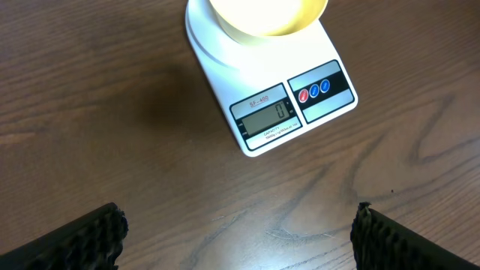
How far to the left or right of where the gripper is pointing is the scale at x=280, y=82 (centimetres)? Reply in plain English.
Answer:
Measured sideways from the fingers, the position of the scale at x=280, y=82 is 4.4 cm right.
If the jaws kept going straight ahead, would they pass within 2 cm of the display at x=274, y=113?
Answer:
Nope.
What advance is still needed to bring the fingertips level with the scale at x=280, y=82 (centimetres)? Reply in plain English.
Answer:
The forward offset of the scale at x=280, y=82 from the gripper's fingertips along the approach axis is 20.2 cm.
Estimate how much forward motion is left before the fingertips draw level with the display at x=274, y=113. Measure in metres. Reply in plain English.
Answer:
To be level with the display at x=274, y=113, the gripper must still advance 0.184 m.
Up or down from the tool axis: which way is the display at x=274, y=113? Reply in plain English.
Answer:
To aim directly at the display at x=274, y=113, the end effector must shift, in its own frame, down.
